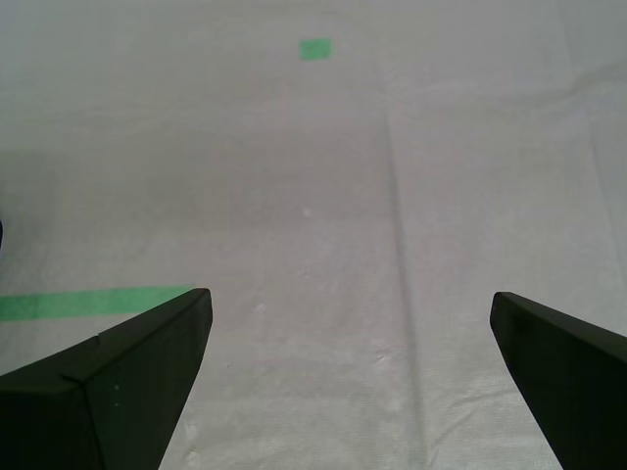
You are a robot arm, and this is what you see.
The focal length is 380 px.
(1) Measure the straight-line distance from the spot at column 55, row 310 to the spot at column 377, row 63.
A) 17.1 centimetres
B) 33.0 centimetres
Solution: B)
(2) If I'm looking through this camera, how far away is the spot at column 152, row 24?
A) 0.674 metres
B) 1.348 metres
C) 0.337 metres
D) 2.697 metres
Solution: C)
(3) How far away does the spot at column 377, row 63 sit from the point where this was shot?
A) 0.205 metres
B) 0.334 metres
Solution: B)
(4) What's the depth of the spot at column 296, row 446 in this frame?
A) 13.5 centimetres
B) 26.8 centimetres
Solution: B)
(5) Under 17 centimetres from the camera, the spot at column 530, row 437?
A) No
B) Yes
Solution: A)
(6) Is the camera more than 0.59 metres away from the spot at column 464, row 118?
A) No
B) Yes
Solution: A)
